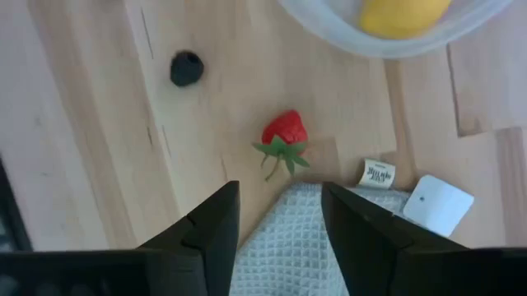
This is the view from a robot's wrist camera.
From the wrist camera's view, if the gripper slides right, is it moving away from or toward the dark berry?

away from

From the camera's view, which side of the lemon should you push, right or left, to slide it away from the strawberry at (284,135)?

left

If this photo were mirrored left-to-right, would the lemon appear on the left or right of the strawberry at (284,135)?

left

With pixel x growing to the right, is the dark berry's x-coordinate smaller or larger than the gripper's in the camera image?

smaller

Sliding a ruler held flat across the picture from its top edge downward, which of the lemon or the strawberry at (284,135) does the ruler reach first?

the lemon

